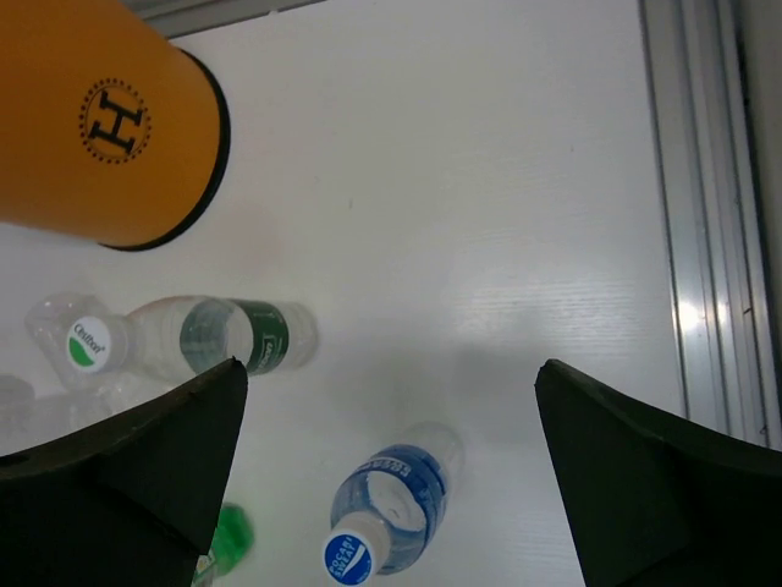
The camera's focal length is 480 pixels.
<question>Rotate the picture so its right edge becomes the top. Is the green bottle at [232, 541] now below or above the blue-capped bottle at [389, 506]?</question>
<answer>below</answer>
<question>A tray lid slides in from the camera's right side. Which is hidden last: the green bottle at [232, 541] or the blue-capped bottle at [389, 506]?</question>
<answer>the green bottle</answer>
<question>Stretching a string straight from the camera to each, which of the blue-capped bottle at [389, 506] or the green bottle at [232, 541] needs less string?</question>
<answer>the blue-capped bottle</answer>
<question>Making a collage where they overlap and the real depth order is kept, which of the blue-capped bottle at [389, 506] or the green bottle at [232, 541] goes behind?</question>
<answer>the green bottle</answer>
